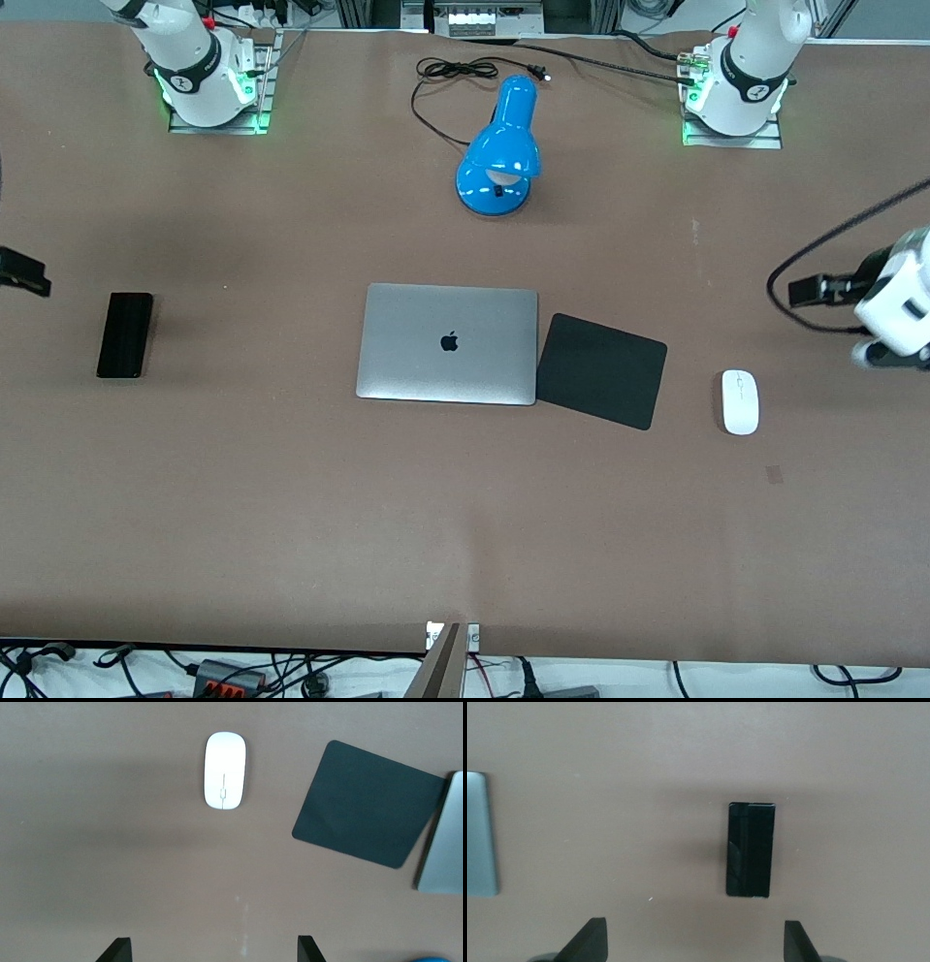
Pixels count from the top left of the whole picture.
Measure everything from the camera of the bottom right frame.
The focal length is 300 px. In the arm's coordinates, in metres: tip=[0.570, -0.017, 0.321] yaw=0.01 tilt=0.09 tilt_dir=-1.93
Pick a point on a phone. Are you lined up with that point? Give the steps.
Phone: at (750, 851)
Where the gripper would land: (715, 815)
Error right in the picture ≈ 0.055 m
Error up in the picture ≈ -0.056 m
Picture right, in the arm's axes = (cos(yaw), sin(yaw)) = (cos(0.01), sin(0.01)) = (1.000, 0.010)
Picture up, in the arm's axes = (-sin(yaw), cos(yaw)) = (-0.010, 1.000)
Move = error right × picture right + error up × picture up = 0.055 × (1.000, 0.010) + (-0.056) × (-0.010, 1.000) = (0.056, -0.055) m
New position = tip + move = (0.570, -0.017) + (0.056, -0.055) = (0.626, -0.072) m
Length of the move = √(0.056² + (-0.055)²) = 0.078 m
Lined up (within 0.02 m)? 0.078 ≥ 0.02, so no
